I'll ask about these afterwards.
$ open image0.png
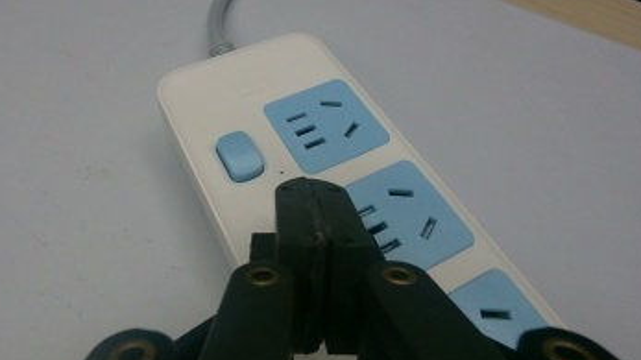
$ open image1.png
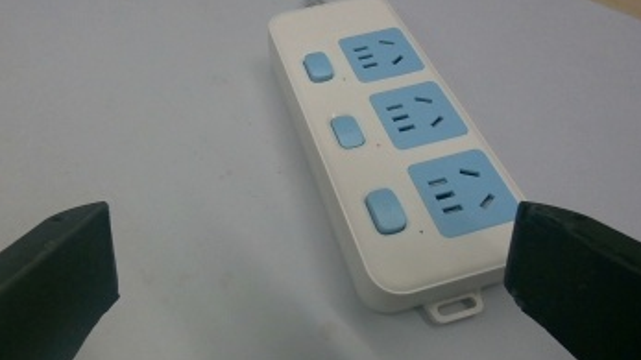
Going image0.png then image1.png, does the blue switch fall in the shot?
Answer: yes
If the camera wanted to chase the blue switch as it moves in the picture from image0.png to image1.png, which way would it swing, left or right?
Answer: right
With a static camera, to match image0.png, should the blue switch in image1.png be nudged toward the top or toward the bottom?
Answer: toward the top
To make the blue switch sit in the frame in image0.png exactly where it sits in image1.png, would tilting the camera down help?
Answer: no
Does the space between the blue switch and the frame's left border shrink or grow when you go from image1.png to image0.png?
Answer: shrink
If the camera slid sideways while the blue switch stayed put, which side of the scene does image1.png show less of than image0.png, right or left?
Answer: right
